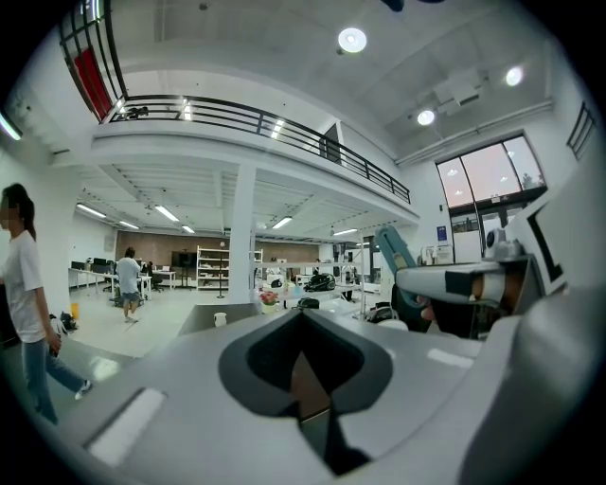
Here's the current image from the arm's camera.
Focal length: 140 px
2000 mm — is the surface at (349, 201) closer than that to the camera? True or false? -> False.
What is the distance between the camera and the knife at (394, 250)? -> The knife at (394, 250) sits about 5.9 in away.
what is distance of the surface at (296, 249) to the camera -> 253.3 in, roughly.
